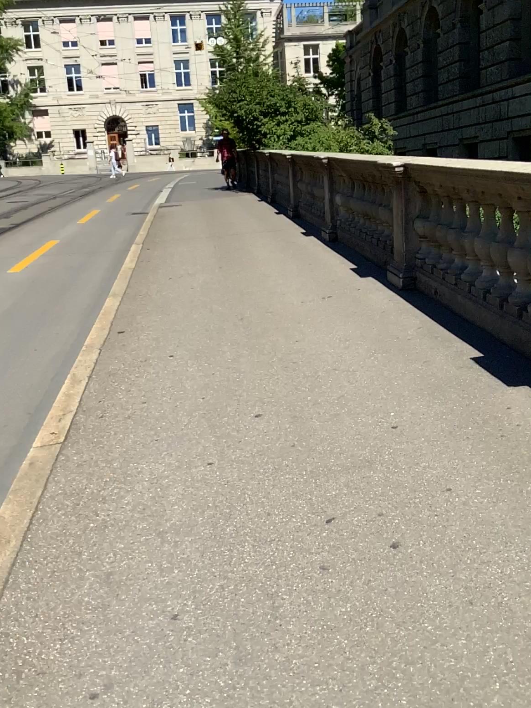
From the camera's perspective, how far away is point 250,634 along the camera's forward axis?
2123 millimetres

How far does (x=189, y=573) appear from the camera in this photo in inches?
96.5

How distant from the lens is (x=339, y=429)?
348 centimetres

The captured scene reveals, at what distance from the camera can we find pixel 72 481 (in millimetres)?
3240

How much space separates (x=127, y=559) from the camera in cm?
256

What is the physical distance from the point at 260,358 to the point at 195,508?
1.86 metres

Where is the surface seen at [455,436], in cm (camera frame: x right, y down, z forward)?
(84, 37, 322)

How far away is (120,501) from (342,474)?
0.91 meters

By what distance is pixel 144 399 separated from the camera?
13.5ft

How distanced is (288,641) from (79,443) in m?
1.89

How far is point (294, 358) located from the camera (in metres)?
4.57

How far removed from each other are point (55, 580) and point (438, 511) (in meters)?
1.35

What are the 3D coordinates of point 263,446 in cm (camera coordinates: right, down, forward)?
(-1, 43, 338)

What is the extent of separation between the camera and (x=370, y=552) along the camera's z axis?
246 cm

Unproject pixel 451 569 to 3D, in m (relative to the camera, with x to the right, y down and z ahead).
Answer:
(0.59, 0.68, 2.31)

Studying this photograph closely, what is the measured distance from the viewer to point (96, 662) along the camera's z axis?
2.07 metres
